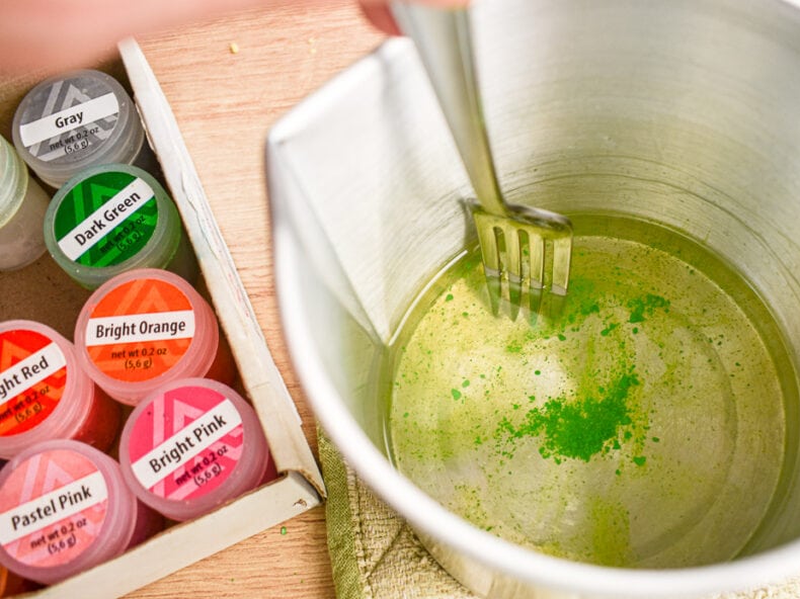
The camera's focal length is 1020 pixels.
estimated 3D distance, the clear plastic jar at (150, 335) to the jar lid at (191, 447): 1 inch
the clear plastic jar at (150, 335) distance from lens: 9 inches
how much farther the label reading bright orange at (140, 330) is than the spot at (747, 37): 2 inches
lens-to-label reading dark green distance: 10 inches
